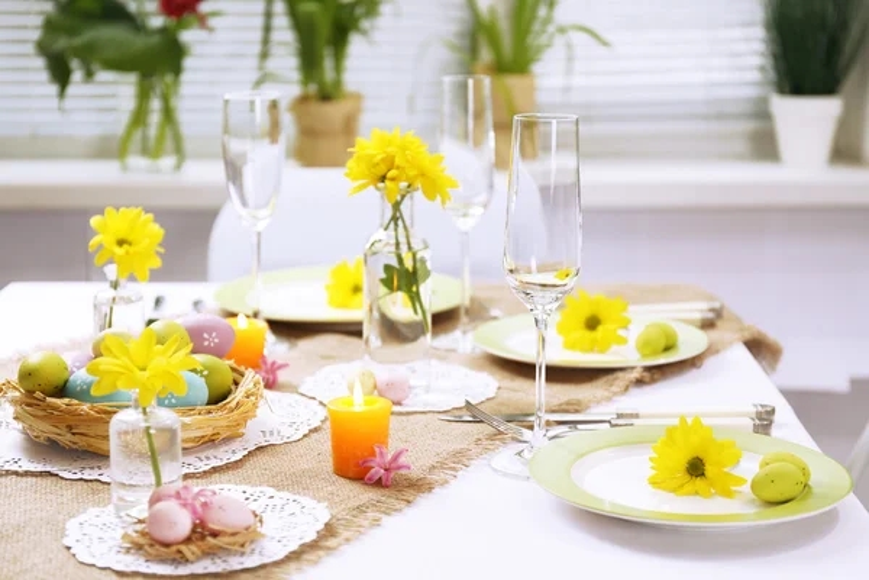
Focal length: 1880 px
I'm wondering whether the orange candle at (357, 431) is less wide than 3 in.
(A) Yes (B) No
A
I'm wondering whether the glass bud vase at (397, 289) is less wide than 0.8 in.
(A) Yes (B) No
B
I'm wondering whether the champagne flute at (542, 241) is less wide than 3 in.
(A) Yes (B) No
A
